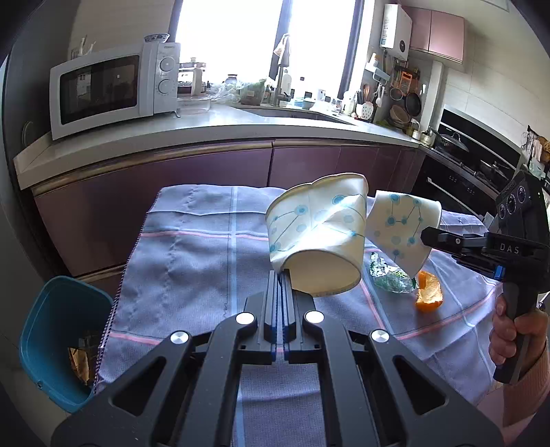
What's the length of the vector from the surface at x=443, y=153 to the surface at x=272, y=347?
[1] 120.5 inches [2] 73.8 inches [3] 196.7 inches
=> [2] 73.8 inches
between the surface at x=272, y=347 and the surface at x=443, y=153 which is further from camera
[1] the surface at x=272, y=347 [2] the surface at x=443, y=153
=> [2] the surface at x=443, y=153
The surface at x=344, y=257 is further than the surface at x=234, y=318 by how much?
[1] 1.2 inches [2] 1.8 inches
=> [1] 1.2 inches
I need to know: is the surface at x=366, y=247 over 8 inches from the camera?
[1] Yes [2] No
=> [1] Yes
For this image, determine the depth of the surface at x=121, y=210.
[1] 17.3 inches [2] 27.0 inches
=> [1] 17.3 inches
How far is the surface at x=207, y=122 from me, looking through this camera?
[1] 4.7 inches [2] 7.6 inches [3] 19.7 inches [4] 12.2 inches
=> [3] 19.7 inches
